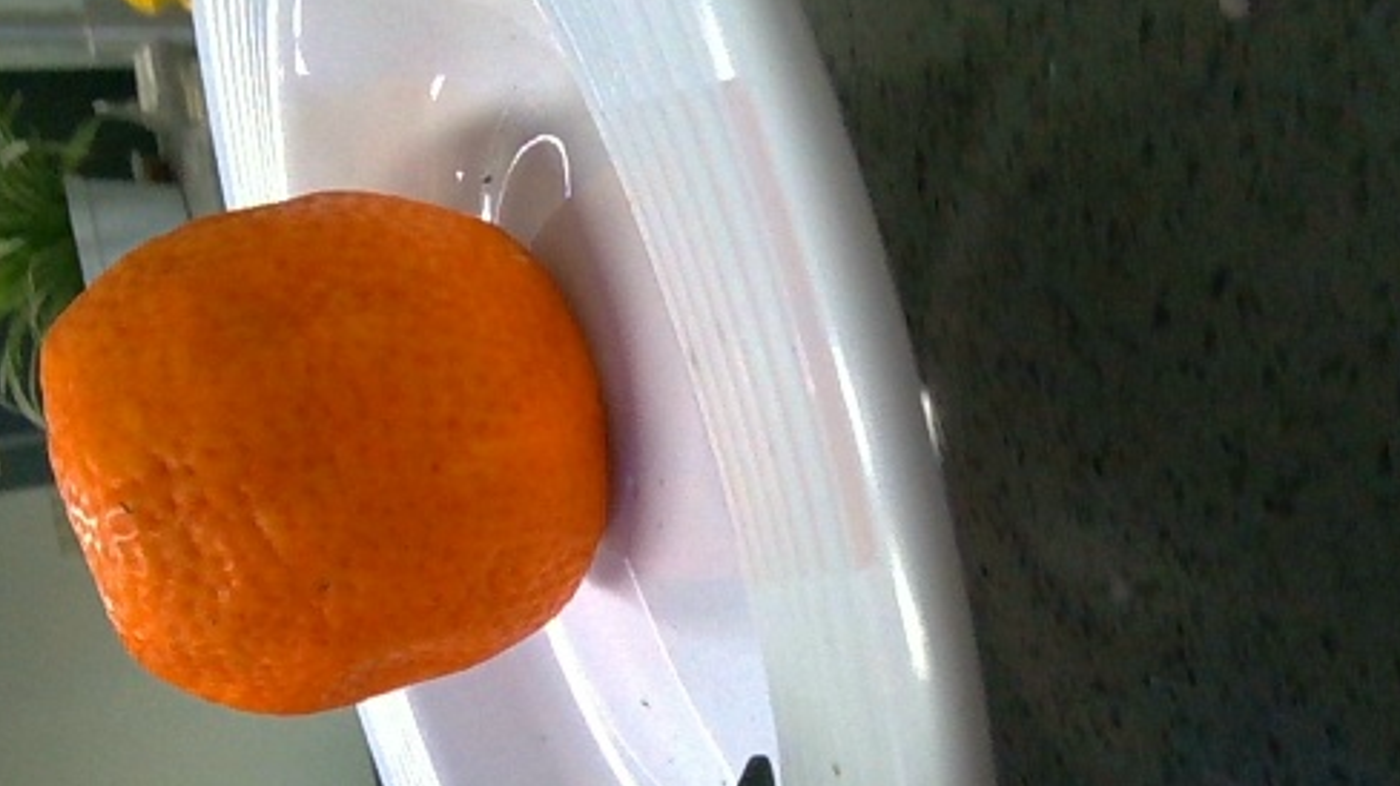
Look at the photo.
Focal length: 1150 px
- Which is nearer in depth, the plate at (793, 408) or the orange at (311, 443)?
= plate
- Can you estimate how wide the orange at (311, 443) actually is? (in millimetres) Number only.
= 65
